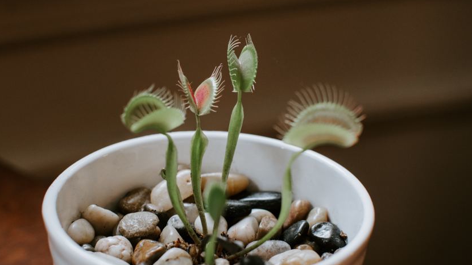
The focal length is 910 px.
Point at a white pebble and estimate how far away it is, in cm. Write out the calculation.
Pixel: (294, 260)
Edge pixels: (269, 262), (319, 256)
Size in the image = √((319 − 269)² + (262 − 256)²) = 50 px
Actual size ≈ 1.4 cm
Distance from the camera = focal length × actual size ÷ size in the image = 910 × 1.4 ÷ 50 = 25.5 cm
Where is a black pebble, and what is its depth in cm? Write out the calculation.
Pixel: (264, 201)
Edge pixels: (240, 198), (280, 203)
Size in the image = √((280 − 240)² + (203 − 198)²) = 40 px
Actual size ≈ 1.4 cm
Distance from the camera = focal length × actual size ÷ size in the image = 910 × 1.4 ÷ 40 = 31.9 cm
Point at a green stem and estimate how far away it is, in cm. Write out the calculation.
Pixel: (198, 169)
Edge pixels: (197, 114), (205, 234)
Size in the image = √((205 − 197)² + (234 − 114)²) = 120 px
Actual size ≈ 3.6 cm
Distance from the camera = focal length × actual size ÷ size in the image = 910 × 3.6 ÷ 120 = 27.3 cm
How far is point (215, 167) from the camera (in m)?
0.315
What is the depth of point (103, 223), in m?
0.293
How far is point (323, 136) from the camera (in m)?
0.259
